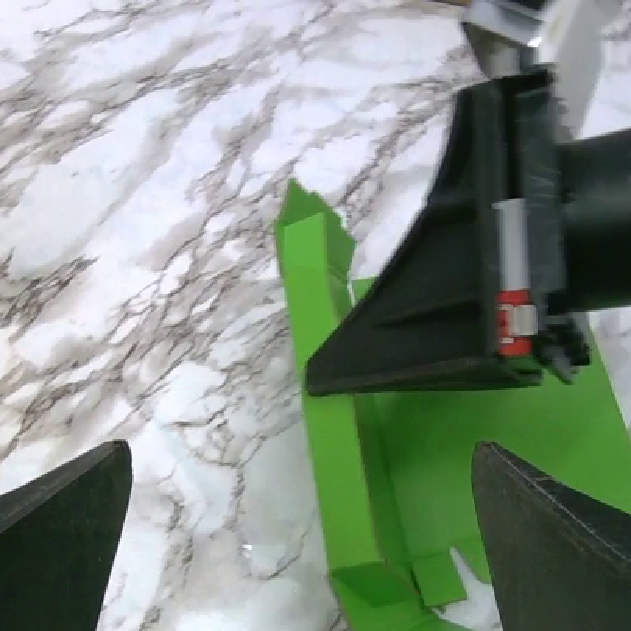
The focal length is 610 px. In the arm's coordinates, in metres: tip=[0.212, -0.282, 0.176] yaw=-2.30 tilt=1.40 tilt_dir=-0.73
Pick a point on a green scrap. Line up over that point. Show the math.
Green scrap: at (391, 452)
Spot straight below the gripper: (325, 591)
Gap right in the image ≈ 0.035 m
Gap up in the image ≈ 0.069 m
Image right, in the arm's axes = (cos(yaw), sin(yaw)) = (cos(-2.30), sin(-2.30)) = (-0.666, -0.746)
Image up, in the arm's axes = (-sin(yaw), cos(yaw)) = (0.746, -0.666)
Move = gap right × image right + gap up × image up = 0.035 × (-0.666, -0.746) + 0.069 × (0.746, -0.666) = (0.028, -0.072) m
New position = tip + move = (0.212, -0.282) + (0.028, -0.072) = (0.240, -0.354) m
Length of the move = √(0.028² + (-0.072)²) = 0.077 m
Lined up before moving (within 0.02 m)? 0.077 ≥ 0.02, so no
